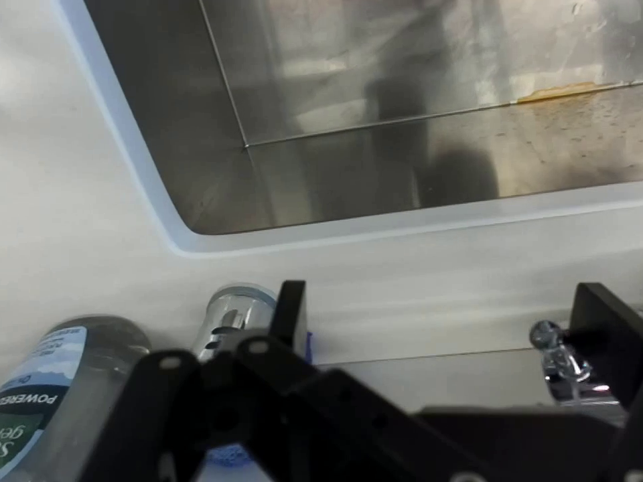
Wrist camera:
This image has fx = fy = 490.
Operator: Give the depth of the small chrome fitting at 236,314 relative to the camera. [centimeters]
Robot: 25.8 centimeters
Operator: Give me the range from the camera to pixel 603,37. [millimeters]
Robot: 340 millimeters
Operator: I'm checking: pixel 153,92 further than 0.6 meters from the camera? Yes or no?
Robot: No
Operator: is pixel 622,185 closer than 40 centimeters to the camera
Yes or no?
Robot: Yes
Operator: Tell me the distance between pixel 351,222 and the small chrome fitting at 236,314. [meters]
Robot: 0.077 meters
